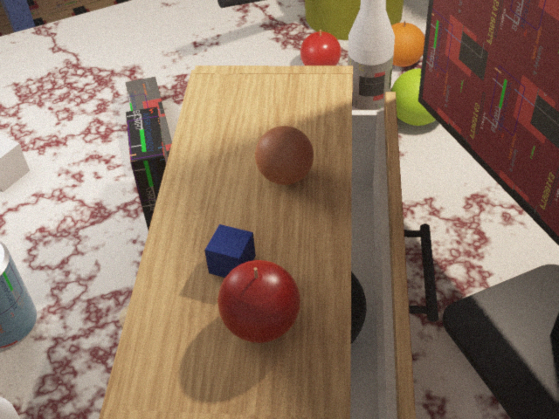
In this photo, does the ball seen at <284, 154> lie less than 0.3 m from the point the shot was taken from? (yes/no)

no

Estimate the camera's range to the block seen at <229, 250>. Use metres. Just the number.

0.620

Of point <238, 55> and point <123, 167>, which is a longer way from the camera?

point <238, 55>

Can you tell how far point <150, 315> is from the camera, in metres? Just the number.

0.616

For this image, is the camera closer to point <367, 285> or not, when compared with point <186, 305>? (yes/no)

no

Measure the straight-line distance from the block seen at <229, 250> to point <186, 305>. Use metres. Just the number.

0.059

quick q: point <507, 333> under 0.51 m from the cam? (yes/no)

no

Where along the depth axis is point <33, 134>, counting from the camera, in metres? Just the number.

1.067

